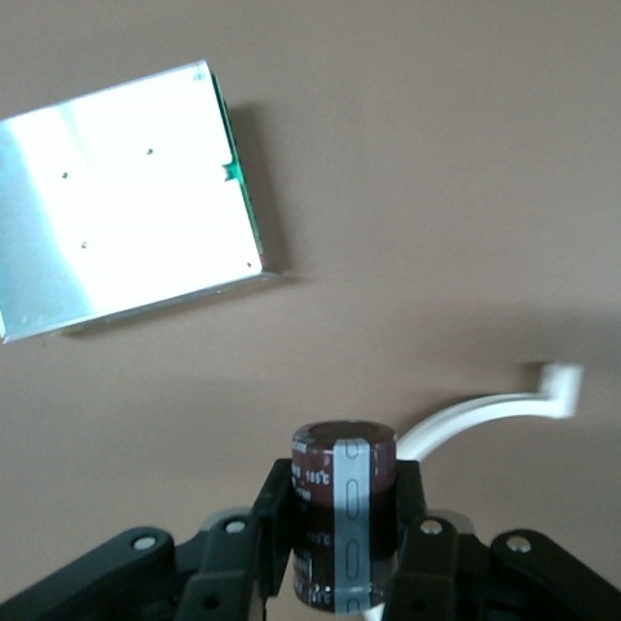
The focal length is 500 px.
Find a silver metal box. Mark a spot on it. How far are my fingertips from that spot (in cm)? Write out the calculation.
Where the fingertips would meet: pixel (345, 505), depth ≈ 16.4 cm
Silver metal box: pixel (106, 197), depth ≈ 23.1 cm
Ahead = object depth - fingertip depth = 23.1 - 16.4 = 6.7 cm
Right of the fingertips ≈ -11.5 cm
Down from the fingertips ≈ -11.7 cm
Total distance = √(ahead² + right² + down²) = √(6.7² + (-11.5)² + (-11.7)²) = 17.7 cm
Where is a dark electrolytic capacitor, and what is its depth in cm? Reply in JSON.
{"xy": [342, 458], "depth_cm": 12.9}
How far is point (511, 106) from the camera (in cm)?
25.9
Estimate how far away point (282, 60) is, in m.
0.262
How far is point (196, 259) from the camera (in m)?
0.231
